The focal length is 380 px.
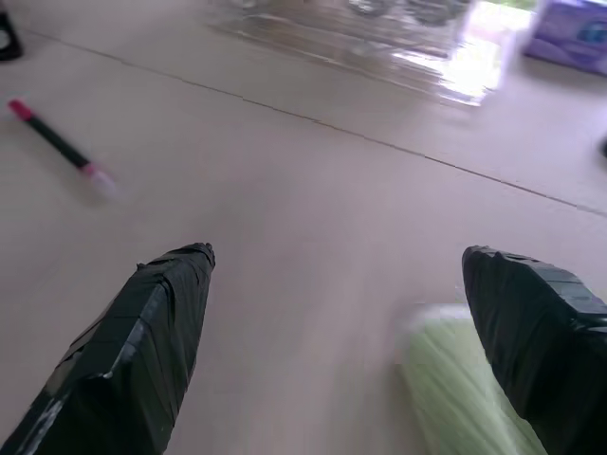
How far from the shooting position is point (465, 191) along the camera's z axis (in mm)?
273

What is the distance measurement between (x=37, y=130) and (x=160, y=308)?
29.6 cm

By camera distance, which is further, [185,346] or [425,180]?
[425,180]

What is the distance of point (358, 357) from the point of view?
19.1 centimetres

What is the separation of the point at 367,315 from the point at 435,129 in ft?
0.630

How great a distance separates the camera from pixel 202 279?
0.092 m

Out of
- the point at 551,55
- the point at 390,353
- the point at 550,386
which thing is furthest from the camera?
the point at 551,55

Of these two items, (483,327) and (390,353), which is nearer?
(483,327)

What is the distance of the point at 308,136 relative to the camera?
1.014 ft

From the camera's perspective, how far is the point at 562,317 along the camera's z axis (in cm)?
6.3

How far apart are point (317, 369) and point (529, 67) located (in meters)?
0.389

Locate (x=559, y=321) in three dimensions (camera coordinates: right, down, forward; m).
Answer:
(0.044, 0.016, 0.063)

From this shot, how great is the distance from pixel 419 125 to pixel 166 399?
0.309 metres

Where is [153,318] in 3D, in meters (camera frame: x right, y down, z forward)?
(-0.025, 0.016, 0.063)

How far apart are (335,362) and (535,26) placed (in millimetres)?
390

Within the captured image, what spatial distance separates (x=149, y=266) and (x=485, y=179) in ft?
0.884

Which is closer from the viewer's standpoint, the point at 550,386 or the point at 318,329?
the point at 550,386

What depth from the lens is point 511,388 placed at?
0.075 m

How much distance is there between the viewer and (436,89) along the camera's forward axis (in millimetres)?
355

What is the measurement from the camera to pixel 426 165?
291mm

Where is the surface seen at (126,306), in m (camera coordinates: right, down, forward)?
(-0.030, 0.014, 0.064)

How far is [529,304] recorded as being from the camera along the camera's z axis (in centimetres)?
7.1

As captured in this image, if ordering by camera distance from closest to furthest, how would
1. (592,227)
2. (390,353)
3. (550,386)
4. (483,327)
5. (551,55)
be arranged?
(550,386)
(483,327)
(390,353)
(592,227)
(551,55)
